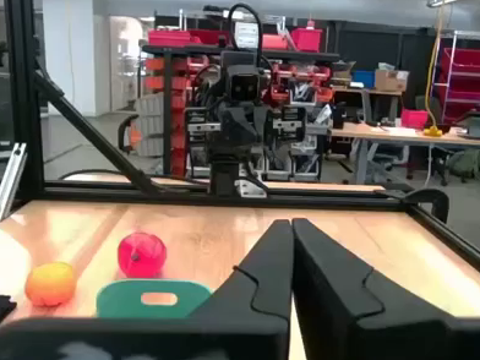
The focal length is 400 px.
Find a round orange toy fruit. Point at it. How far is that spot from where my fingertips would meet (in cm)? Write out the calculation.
Where the fingertips would meet: pixel (288, 234), depth ~ 10.9 cm
Round orange toy fruit: pixel (50, 282), depth ~ 41.8 cm
Ahead = object depth - fingertip depth = 41.8 - 10.9 = 30.9 cm
Right of the fingertips ~ -22.3 cm
Down from the fingertips ~ 10.4 cm
Distance = sqrt(ahead**2 + right**2 + down**2) = sqrt(30.9**2 + (-22.3)**2 + 10.4**2) = 39.5 cm
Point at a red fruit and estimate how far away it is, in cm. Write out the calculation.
Position in the image: (141, 249)
Edge pixels: (118, 255), (165, 255)
Apparent span = 165 - 118 = 47 px
True span ~ 5.8 cm
Distance = focal length * true span / apparent span = 400 * 5.8 / 47 = 49.4 cm
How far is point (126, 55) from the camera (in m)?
5.000
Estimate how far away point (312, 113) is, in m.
2.235
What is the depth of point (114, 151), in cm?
72.8
